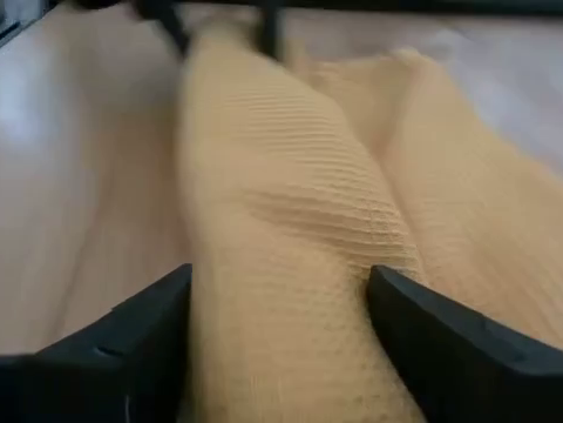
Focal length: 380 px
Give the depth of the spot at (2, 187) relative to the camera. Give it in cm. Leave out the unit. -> 13.5
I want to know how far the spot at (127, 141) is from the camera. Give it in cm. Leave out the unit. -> 16.9
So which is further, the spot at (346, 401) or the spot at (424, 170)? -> spot at (424, 170)
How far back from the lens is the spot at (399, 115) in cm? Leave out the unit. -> 19.4
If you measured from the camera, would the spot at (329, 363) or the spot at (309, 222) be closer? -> spot at (329, 363)
